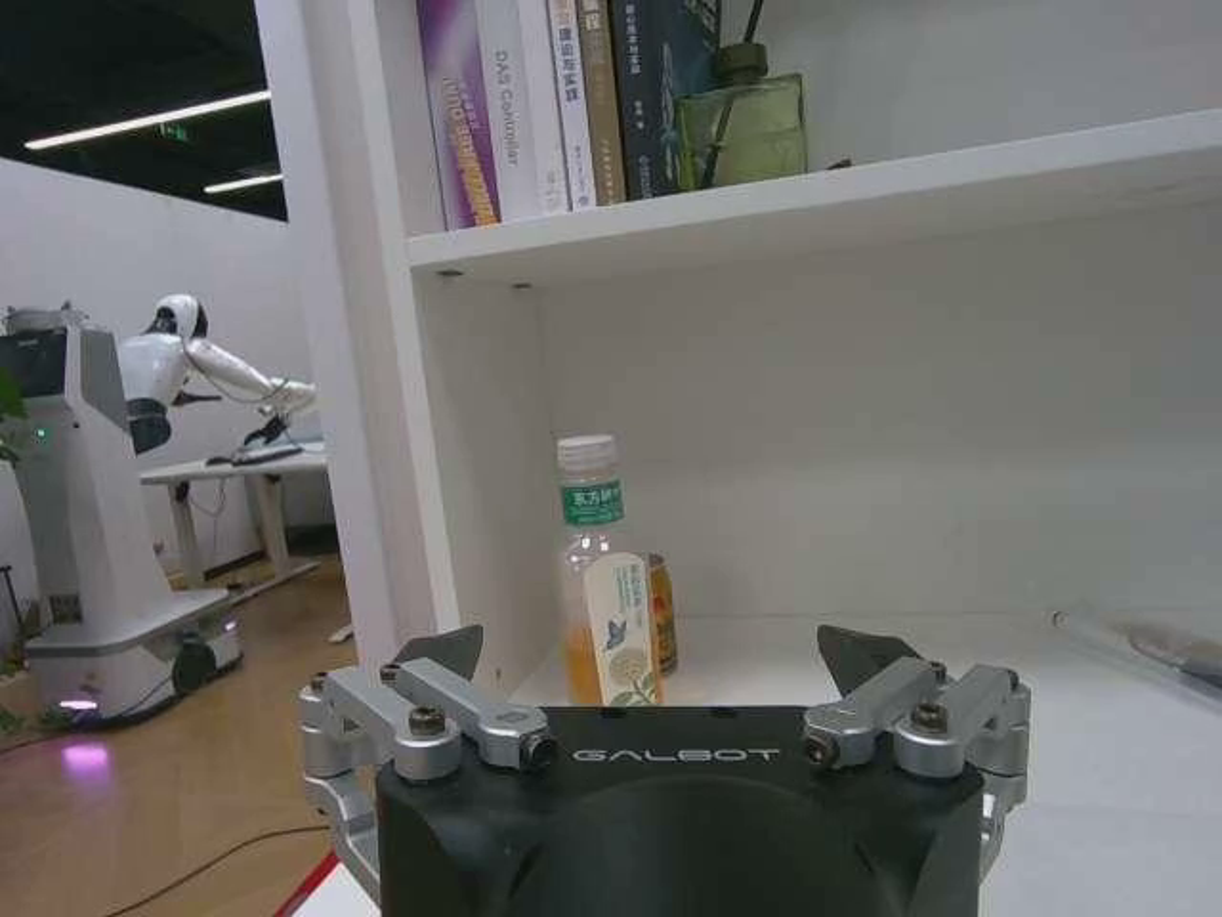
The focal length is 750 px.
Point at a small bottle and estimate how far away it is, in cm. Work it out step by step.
Position in the image: (604, 574)
Edge pixels: (560, 574), (647, 567)
Span in pixels = sqrt((647 - 560)^2 + (574 - 567)^2) = 87 px
True span: about 5.9 cm
Depth = focal length * true span / span in pixels = 750 * 5.9 / 87 = 50.9 cm
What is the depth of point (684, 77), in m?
0.55
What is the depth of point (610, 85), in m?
0.49
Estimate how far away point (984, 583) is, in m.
0.66
